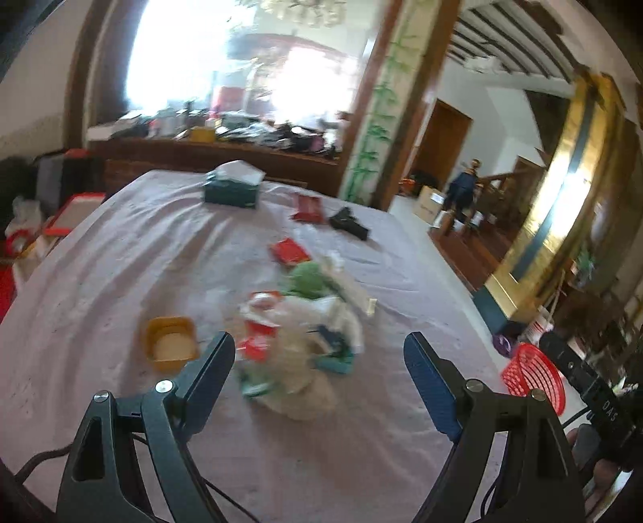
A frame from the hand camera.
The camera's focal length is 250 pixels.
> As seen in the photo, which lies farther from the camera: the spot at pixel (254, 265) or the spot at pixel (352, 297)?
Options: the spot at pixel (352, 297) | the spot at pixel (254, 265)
the spot at pixel (254, 265)
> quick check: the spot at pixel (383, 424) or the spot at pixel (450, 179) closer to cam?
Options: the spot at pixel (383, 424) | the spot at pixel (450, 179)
the spot at pixel (383, 424)
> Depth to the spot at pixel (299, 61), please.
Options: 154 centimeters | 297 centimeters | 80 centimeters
154 centimeters
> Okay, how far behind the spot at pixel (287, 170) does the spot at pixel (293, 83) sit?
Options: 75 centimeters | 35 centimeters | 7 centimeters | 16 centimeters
75 centimeters
